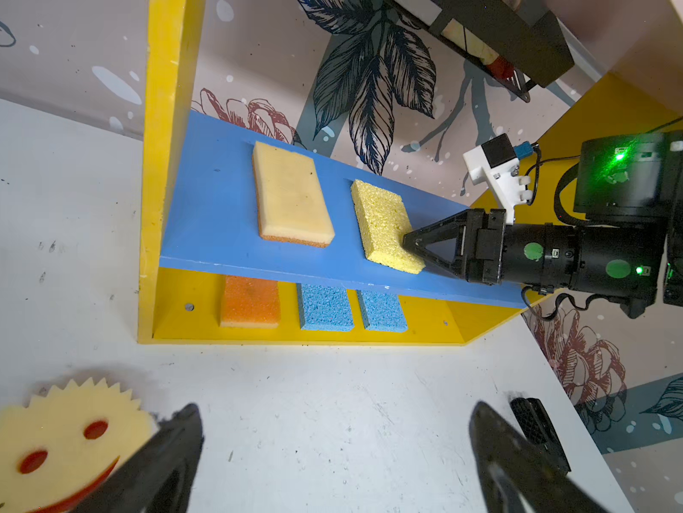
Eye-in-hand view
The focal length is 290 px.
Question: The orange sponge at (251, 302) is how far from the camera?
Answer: ~34.8 centimetres

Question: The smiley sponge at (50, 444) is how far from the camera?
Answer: ~20.3 centimetres

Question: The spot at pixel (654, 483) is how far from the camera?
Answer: ~55.0 centimetres

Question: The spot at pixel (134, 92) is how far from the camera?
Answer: ~44.0 centimetres

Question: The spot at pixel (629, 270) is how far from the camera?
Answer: ~23.8 centimetres

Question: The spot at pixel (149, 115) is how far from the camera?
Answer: ~13.5 centimetres

